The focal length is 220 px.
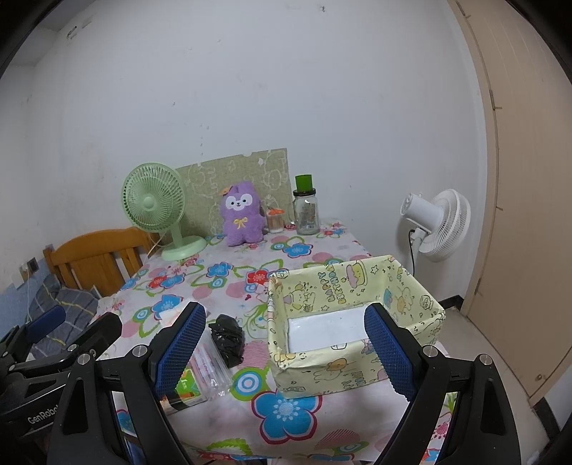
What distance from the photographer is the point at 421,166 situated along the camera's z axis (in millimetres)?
759

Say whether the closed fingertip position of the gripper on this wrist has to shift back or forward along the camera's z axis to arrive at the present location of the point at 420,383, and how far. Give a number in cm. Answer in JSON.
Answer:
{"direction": "back", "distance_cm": 7.4}

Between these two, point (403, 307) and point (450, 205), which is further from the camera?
point (450, 205)

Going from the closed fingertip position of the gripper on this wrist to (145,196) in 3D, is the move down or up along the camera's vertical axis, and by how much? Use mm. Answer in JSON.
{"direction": "up", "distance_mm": 176}

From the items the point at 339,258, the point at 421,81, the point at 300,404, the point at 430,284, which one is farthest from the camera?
the point at 430,284

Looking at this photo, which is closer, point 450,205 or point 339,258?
point 339,258

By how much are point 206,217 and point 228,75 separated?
548 mm

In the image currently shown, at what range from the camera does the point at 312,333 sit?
315 mm

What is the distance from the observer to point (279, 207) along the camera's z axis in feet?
2.64

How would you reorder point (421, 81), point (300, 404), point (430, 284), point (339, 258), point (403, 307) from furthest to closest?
point (430, 284) → point (421, 81) → point (339, 258) → point (403, 307) → point (300, 404)

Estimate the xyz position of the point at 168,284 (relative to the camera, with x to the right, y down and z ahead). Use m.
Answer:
(-0.304, 0.103, 0.519)

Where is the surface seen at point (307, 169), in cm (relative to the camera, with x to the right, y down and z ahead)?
(8.5, -27.1, 75.6)

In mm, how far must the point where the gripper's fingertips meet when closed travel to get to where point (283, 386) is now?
132

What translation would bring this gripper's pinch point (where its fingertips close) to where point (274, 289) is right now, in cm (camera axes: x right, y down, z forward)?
(-1.5, 2.3, 16.4)

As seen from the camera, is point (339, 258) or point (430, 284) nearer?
point (339, 258)

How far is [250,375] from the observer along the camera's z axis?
26.5cm

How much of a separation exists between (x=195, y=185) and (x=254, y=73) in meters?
0.47

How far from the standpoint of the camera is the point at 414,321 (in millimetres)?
241

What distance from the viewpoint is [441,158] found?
2.433 ft

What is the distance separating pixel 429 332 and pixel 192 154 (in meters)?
0.83

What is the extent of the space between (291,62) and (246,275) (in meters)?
0.74

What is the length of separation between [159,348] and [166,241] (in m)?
0.87

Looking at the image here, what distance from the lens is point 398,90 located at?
63.0 cm

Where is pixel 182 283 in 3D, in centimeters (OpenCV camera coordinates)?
(-25.9, 9.7, 51.5)

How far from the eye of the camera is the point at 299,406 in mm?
211

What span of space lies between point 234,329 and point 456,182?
1100mm

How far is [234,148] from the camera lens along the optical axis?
71.0 centimetres
